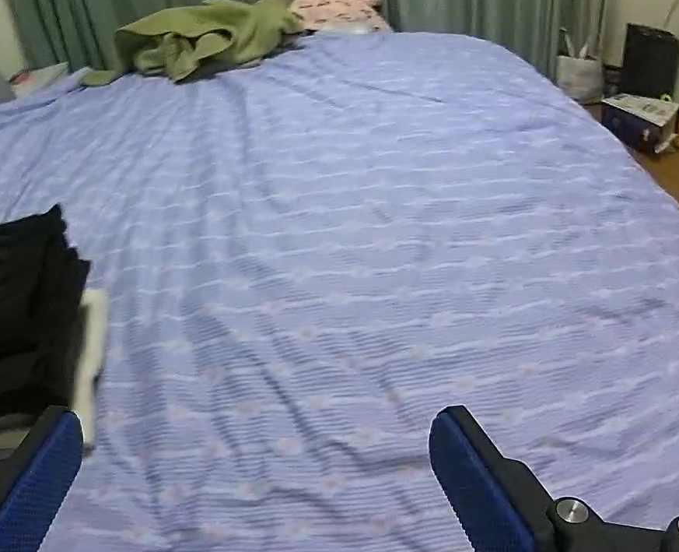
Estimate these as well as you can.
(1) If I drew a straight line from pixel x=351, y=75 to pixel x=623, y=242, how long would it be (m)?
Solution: 0.855m
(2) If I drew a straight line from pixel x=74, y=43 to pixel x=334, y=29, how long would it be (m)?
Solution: 1.403m
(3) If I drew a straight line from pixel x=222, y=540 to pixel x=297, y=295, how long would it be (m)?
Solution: 0.336m
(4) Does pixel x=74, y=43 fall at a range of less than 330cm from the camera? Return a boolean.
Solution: True
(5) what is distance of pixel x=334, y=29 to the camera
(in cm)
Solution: 173.4cm
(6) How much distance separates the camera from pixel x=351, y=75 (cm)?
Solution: 125.7cm
